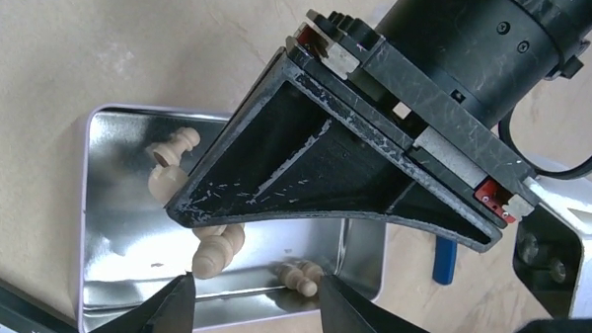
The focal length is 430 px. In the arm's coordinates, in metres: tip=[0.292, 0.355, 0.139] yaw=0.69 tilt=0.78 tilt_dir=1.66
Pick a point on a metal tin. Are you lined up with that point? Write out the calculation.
Metal tin: at (138, 247)
Spot straight below the gripper: (219, 255)
Offset right in the picture: about -0.010 m
Offset up in the picture: about -0.019 m
Picture right, in the arm's axes = (cos(yaw), sin(yaw)) = (cos(0.69), sin(0.69)) = (0.771, 0.637)
Picture up, in the arm's axes = (-sin(yaw), cos(yaw)) = (-0.637, 0.771)
Move = offset right * picture right + offset up * picture up = -0.010 * (0.771, 0.637) + (-0.019) * (-0.637, 0.771) = (0.004, -0.021) m
New position = tip + move = (0.292, 0.355) + (0.004, -0.021) = (0.296, 0.334) m
Length of the move = sqrt(0.004^2 + (-0.021)^2) = 0.021 m
Lined up (within 0.02 m)? 0.021 >= 0.02, so no
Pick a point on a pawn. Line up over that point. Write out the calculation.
Pawn: at (168, 151)
Spot straight below the gripper: (219, 255)
Offset right in the picture: about 0.007 m (measured in the arm's xy plane; from this camera angle, the point appears left of the landing spot)
Offset up in the picture: about 0.037 m
Picture right, in the arm's axes = (cos(yaw), sin(yaw)) = (cos(0.69), sin(0.69)) = (0.771, 0.637)
Picture up, in the arm's axes = (-sin(yaw), cos(yaw)) = (-0.637, 0.771)
Move = offset right * picture right + offset up * picture up = 0.007 * (0.771, 0.637) + 0.037 * (-0.637, 0.771) = (-0.018, 0.033) m
New position = tip + move = (0.292, 0.355) + (-0.018, 0.033) = (0.274, 0.388) m
Length of the move = sqrt((-0.018)^2 + 0.033^2) = 0.038 m
Already lined up (within 0.02 m)? 0.038 >= 0.02, so no
